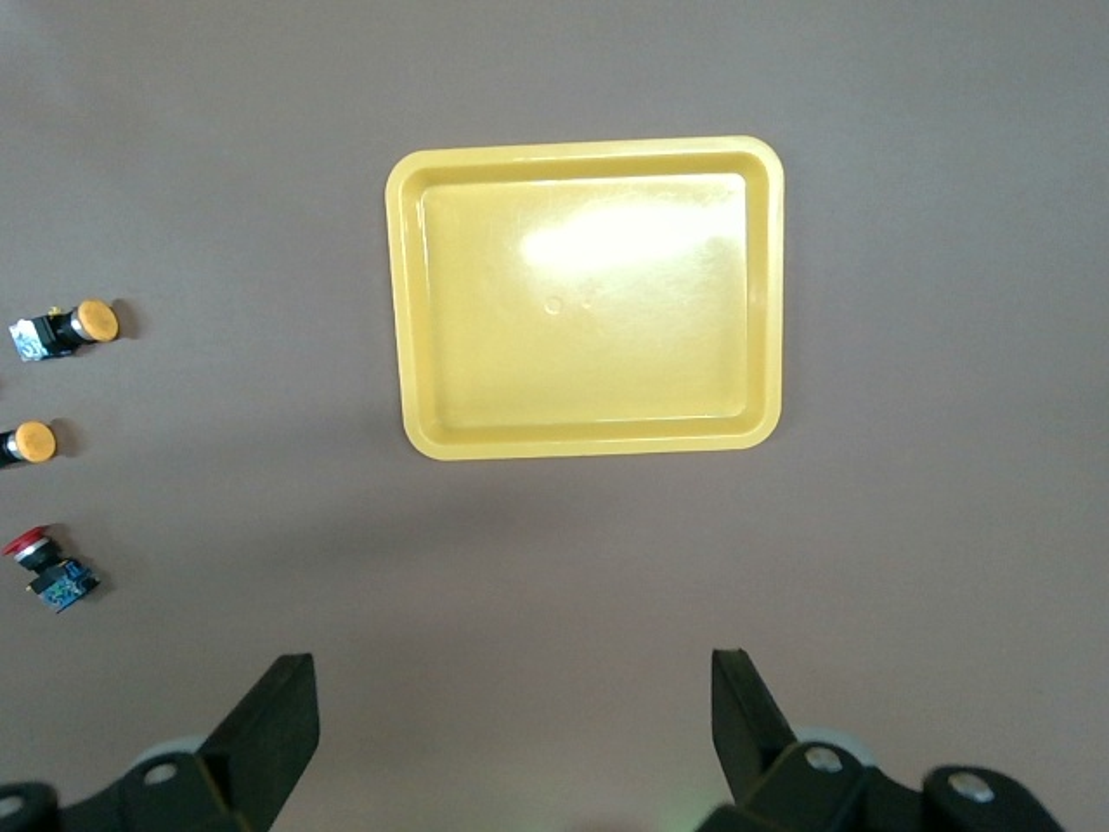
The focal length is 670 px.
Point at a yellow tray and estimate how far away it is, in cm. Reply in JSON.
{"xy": [586, 290], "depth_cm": 59.9}
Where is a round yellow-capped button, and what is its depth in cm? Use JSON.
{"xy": [94, 312], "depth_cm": 58.4}
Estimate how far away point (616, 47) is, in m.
0.56
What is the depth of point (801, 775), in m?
0.10
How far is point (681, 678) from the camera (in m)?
0.66
